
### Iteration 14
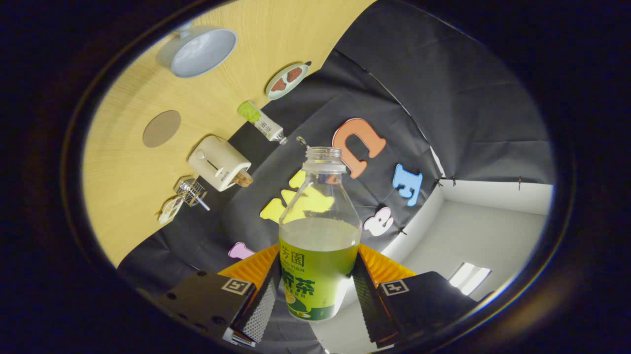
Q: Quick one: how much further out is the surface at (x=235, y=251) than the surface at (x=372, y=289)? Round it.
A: About 27 inches
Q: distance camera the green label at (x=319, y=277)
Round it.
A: About 4 inches
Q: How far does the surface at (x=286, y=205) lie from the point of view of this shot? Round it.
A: About 32 inches
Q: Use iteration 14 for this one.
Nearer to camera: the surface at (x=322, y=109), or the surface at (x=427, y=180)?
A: The surface at (x=322, y=109)

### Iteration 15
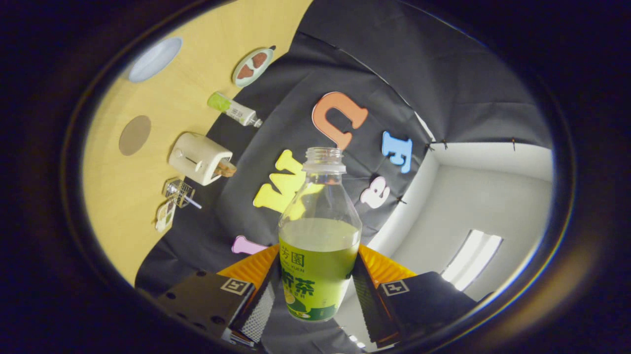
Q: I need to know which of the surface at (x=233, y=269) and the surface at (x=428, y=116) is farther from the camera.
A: The surface at (x=428, y=116)
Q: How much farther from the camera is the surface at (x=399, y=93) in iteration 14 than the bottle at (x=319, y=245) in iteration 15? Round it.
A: 26 inches

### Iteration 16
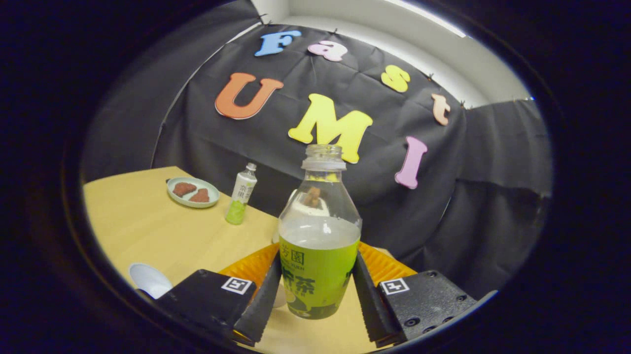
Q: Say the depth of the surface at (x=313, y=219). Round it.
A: About 4 inches
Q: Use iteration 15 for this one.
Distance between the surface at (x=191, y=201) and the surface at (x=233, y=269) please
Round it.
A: About 32 inches
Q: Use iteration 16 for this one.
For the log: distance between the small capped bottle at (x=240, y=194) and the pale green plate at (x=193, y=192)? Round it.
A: About 10 inches
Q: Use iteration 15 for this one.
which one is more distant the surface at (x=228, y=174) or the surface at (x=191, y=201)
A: The surface at (x=191, y=201)
